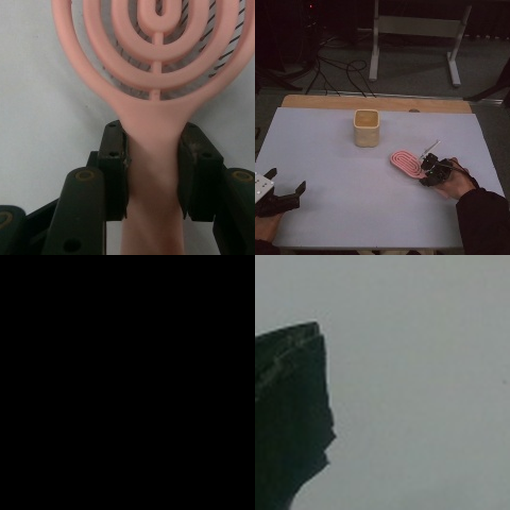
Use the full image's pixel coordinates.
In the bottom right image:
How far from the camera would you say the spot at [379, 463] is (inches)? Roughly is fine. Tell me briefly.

From the lens, the spot at [379, 463] is about 8 in away.

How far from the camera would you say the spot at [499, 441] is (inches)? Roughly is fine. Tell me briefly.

From the lens, the spot at [499, 441] is about 8 in away.

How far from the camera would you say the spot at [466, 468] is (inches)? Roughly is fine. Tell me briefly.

From the lens, the spot at [466, 468] is about 7 in away.

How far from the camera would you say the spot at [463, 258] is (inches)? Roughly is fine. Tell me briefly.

From the lens, the spot at [463, 258] is about 12 in away.

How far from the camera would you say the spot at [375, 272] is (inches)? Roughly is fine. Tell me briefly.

From the lens, the spot at [375, 272] is about 12 in away.

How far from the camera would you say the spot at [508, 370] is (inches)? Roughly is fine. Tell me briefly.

From the lens, the spot at [508, 370] is about 9 in away.

